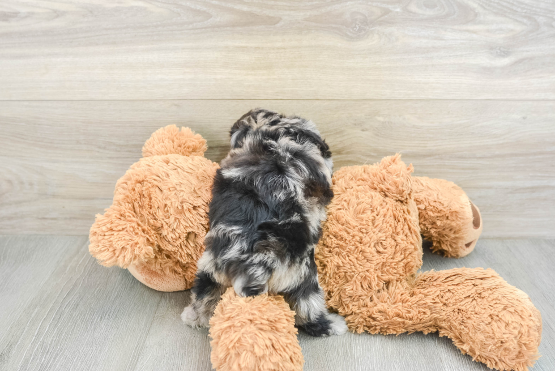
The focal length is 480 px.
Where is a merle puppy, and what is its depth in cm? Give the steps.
Position in the image: (268, 221)
Edges: (261, 293), (278, 114)
Apparent size = sqrt((278 - 261)^2 + (293 - 114)^2) = 180 px
True size ≈ 22.2 cm
Depth = focal length * true size / apparent size = 480 * 22.2 / 180 = 59.2 cm
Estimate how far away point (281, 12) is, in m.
0.702
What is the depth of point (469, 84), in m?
0.736
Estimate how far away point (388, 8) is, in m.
0.699
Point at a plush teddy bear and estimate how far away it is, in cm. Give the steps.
Position in the image: (159, 212)
Edges: (137, 279), (186, 127)
Apparent size = sqrt((186 - 137)^2 + (279 - 127)^2) = 160 px
True size ≈ 21.5 cm
Depth = focal length * true size / apparent size = 480 * 21.5 / 160 = 64.5 cm
